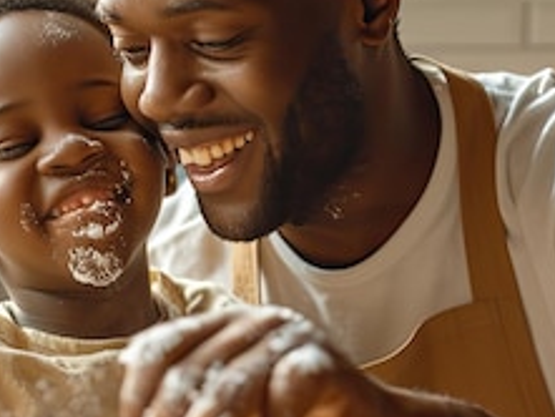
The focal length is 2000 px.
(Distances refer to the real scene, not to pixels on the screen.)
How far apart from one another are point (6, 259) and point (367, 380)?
22.1 inches

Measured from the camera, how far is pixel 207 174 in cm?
139

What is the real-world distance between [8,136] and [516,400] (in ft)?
1.43

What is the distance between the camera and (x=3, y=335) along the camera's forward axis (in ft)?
4.52

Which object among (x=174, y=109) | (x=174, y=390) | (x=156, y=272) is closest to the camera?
(x=174, y=390)

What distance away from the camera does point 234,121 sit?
1.38m

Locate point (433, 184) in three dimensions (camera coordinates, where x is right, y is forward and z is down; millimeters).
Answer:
(121, 1559, -19)

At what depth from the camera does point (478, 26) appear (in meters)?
2.90

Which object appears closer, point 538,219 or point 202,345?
point 202,345

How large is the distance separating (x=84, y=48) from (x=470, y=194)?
0.32 m

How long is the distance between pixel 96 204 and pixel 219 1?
0.16 metres

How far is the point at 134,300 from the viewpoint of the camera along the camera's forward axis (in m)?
1.45

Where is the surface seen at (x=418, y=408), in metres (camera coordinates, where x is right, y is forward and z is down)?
(0.07, 0.99, 0.10)

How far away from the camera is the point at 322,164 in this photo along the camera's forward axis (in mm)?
1494

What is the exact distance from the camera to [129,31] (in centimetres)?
138

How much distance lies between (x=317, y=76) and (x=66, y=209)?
21 cm

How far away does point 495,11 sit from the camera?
9.51 feet

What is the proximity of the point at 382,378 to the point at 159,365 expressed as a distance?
647 millimetres

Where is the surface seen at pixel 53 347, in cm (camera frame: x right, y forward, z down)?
(-15, 137, 10)

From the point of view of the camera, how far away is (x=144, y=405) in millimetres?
877

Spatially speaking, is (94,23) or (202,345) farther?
(94,23)

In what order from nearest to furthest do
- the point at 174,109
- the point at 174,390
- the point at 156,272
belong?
the point at 174,390 < the point at 174,109 < the point at 156,272

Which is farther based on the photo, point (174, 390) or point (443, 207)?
point (443, 207)
